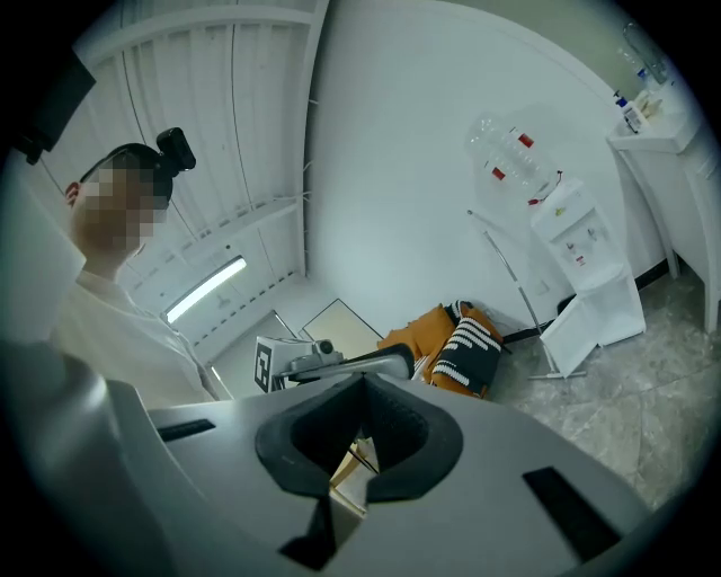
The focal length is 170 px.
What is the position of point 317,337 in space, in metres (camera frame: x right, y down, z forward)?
(-0.851, 0.850, 2.973)

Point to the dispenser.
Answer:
(577, 243)

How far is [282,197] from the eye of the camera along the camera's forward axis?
1881 millimetres

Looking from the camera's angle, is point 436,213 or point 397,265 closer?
point 436,213

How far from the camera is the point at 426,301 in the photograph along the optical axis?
5.589 feet

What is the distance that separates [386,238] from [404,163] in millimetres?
683

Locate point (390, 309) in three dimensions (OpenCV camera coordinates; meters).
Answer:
(0.357, 0.254, 2.287)

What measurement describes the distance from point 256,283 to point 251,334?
1092 millimetres

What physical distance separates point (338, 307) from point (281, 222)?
182.8 cm

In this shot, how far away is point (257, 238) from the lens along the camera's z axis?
2.112 metres

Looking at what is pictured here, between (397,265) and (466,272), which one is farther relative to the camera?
(397,265)

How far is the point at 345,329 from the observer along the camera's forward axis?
3078 mm

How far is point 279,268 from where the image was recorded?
3.109 meters

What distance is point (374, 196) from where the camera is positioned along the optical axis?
137.3 centimetres

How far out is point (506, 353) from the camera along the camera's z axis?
3.711 feet

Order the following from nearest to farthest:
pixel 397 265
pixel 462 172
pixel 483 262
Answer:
pixel 462 172 < pixel 483 262 < pixel 397 265

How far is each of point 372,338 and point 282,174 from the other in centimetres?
284.8

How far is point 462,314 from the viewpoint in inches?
48.16
